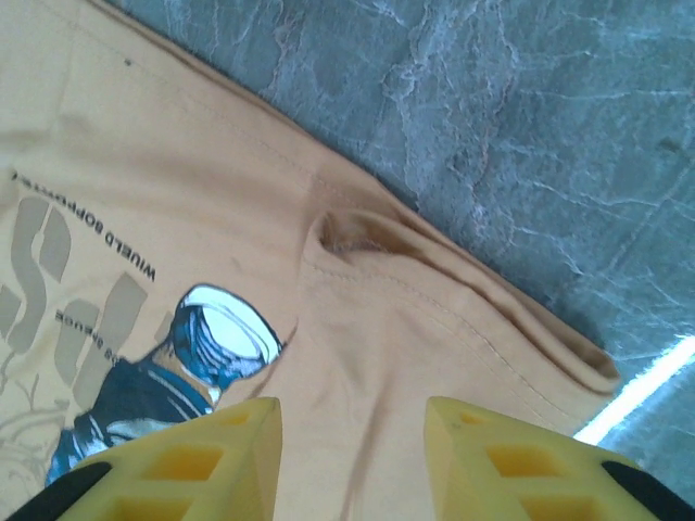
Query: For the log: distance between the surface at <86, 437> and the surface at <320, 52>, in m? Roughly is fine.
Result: Close to 0.26 metres.
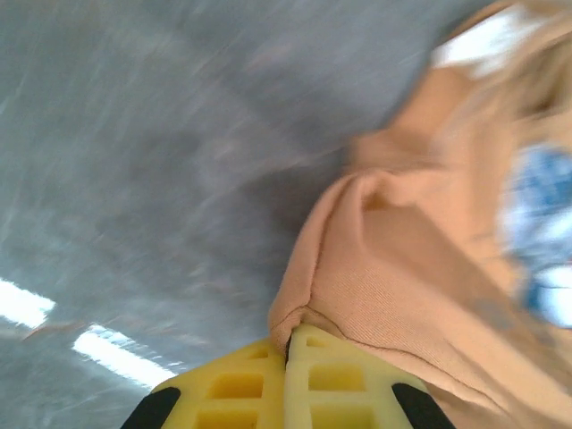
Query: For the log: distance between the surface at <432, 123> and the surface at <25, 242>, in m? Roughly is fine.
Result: Close to 0.19 metres.
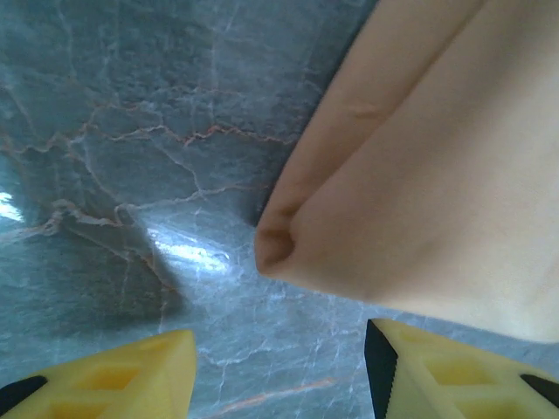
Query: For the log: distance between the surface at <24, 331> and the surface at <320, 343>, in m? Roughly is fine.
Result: Close to 0.10 metres.
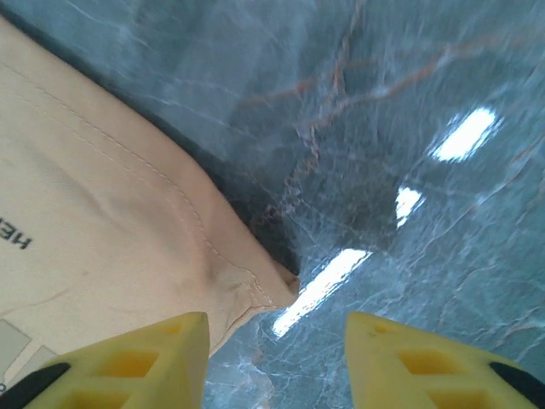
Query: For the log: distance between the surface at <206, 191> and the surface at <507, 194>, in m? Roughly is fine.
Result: Close to 0.09 metres.
